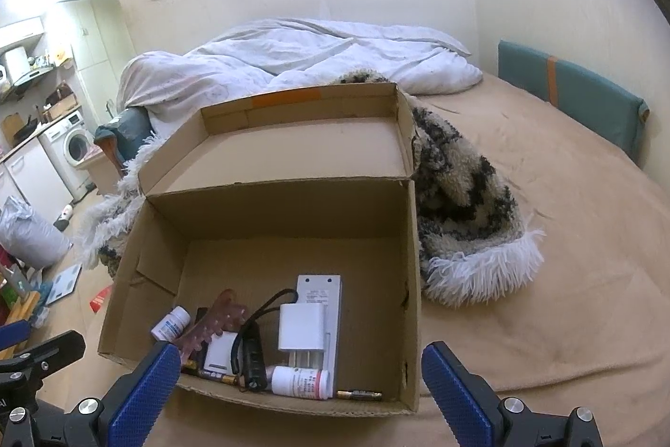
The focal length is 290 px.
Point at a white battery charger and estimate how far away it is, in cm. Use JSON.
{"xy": [317, 319], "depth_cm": 24.8}
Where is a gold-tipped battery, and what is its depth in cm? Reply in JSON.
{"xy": [360, 395], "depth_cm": 24.4}
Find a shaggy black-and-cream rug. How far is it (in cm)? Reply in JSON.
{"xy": [462, 198], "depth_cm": 29.6}
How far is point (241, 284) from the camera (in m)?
0.332
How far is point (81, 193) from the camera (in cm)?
220.7
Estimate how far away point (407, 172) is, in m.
0.228
